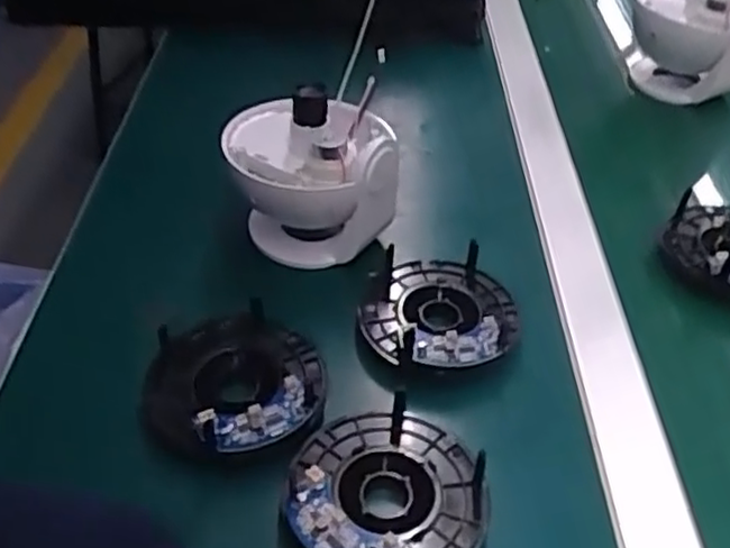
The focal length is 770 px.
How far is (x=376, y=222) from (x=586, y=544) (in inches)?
9.80

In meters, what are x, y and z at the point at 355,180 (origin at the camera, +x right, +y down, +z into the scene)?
(-0.006, -0.061, 0.501)

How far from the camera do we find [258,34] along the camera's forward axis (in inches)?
29.75

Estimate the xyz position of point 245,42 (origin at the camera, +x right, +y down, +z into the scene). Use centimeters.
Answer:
(-11.7, -22.6, 75.5)

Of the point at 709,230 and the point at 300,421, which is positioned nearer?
the point at 300,421

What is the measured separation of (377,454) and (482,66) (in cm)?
49.8

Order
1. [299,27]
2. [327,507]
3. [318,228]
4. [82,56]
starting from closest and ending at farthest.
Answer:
[327,507], [318,228], [299,27], [82,56]

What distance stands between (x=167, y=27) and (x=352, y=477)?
1.910ft

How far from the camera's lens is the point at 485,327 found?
0.474 meters

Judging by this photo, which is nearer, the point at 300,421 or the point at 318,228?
the point at 300,421

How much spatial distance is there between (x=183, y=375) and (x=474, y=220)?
271 millimetres

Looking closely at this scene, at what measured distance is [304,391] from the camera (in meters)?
0.433

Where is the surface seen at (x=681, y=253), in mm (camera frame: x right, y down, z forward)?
(224, -15, 549)

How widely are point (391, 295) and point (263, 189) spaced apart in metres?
0.108

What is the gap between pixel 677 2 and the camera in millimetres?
750

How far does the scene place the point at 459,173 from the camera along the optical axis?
2.041 ft

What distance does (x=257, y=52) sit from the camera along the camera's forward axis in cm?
73.7

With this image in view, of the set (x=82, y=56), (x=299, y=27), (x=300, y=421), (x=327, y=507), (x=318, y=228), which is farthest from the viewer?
(x=82, y=56)

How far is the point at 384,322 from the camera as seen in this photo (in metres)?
0.490

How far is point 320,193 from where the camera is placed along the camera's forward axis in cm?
49.2

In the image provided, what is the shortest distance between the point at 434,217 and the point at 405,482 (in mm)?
257

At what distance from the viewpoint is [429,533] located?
0.383 meters

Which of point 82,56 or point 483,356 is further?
point 82,56
